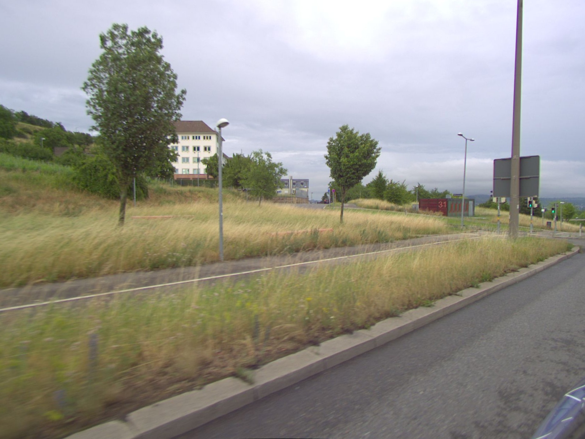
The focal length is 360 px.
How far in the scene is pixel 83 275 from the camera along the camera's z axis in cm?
834

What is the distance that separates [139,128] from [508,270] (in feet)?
38.8

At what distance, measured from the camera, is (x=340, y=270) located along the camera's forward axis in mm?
8527

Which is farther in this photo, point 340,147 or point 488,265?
point 340,147

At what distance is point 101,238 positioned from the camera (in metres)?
9.82

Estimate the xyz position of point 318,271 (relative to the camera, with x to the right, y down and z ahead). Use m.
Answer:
(0.60, 1.15, 8.43)

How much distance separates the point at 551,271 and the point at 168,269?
33.3 feet

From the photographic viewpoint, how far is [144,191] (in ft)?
128

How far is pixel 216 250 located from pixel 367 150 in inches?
515

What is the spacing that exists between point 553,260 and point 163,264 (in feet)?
38.2

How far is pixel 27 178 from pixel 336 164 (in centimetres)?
2785

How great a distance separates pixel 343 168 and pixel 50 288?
16.5 metres

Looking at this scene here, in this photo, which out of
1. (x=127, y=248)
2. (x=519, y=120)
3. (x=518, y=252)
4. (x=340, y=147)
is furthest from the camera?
(x=340, y=147)

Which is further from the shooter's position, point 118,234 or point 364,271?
point 118,234

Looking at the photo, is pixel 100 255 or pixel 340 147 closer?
pixel 100 255

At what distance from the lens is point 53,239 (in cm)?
942

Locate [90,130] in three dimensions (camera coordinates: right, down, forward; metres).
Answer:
(-7.19, -3.06, 12.74)

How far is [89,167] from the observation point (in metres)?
34.7

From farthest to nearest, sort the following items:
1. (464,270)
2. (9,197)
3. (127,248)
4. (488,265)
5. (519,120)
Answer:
(9,197)
(519,120)
(127,248)
(488,265)
(464,270)

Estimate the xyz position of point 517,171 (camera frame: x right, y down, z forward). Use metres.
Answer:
(10.25, -2.11, 16.76)

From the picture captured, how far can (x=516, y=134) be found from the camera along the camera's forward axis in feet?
54.9

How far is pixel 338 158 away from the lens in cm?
2144

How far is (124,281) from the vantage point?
8.03 metres
